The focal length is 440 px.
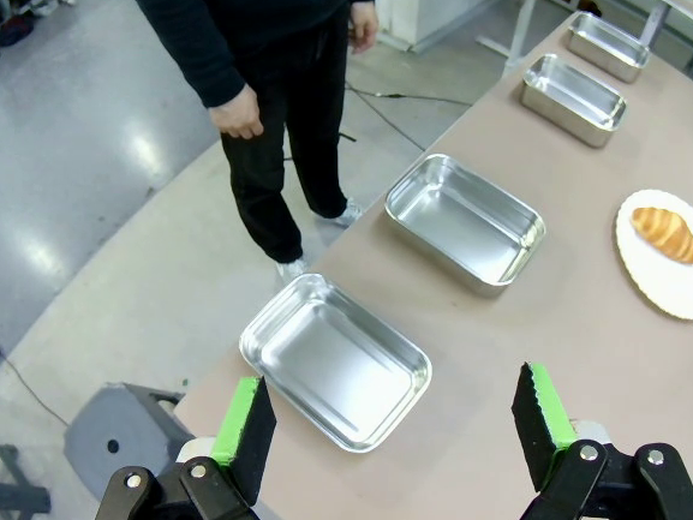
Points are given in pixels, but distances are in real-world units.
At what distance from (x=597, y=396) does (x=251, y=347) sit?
416 mm

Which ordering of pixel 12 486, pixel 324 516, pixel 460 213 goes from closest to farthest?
1. pixel 324 516
2. pixel 460 213
3. pixel 12 486

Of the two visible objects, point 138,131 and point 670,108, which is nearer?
point 670,108

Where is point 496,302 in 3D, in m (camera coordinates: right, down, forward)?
(0.187, 0.052, 0.520)

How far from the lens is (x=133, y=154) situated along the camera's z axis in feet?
6.146

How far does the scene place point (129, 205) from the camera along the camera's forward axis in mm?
1734

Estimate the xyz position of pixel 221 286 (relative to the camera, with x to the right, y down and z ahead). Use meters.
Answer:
(-0.457, 0.095, 1.549)

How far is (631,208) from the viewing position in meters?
0.563

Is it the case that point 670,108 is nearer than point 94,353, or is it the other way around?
point 670,108

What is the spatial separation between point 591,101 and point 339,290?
59.5 cm

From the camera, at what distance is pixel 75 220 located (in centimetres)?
171.8

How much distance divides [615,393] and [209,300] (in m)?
1.356

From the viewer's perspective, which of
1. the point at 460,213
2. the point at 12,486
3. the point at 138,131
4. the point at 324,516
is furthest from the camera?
the point at 138,131

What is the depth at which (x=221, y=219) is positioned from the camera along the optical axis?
5.502ft

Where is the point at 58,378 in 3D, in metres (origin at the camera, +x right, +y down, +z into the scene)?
(-1.120, 0.453, 1.388)

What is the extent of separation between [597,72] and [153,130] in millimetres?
1910

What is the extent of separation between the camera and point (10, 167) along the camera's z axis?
75.78 inches

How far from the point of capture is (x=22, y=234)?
5.590 ft

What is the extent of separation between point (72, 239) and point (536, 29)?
280.2 cm

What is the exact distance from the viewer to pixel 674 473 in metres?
0.070

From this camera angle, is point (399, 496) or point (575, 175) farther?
point (575, 175)

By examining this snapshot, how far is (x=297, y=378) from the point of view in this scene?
0.485 metres

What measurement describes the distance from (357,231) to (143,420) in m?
0.703
